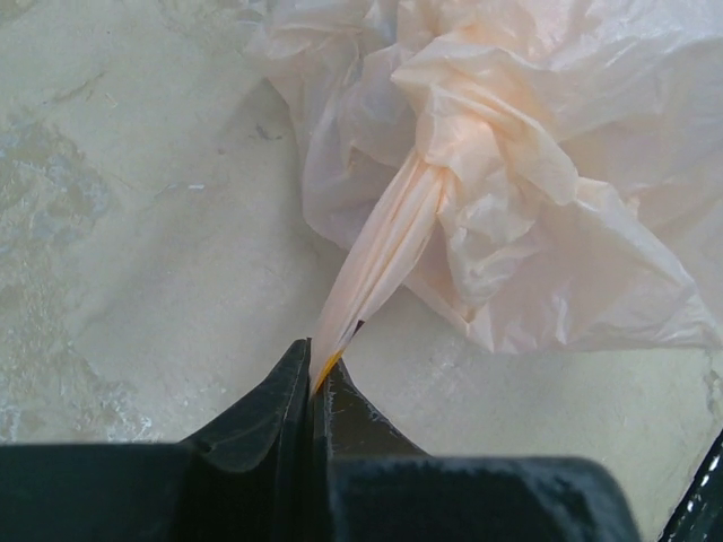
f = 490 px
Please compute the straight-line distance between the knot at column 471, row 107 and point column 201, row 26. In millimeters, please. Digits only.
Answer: 236
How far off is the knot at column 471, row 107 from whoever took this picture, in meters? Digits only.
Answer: 0.139
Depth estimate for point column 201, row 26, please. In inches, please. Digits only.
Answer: 11.9
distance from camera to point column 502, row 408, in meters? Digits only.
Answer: 0.313
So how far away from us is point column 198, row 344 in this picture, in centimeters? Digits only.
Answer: 27.9
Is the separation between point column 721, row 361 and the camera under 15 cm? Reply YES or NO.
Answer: NO
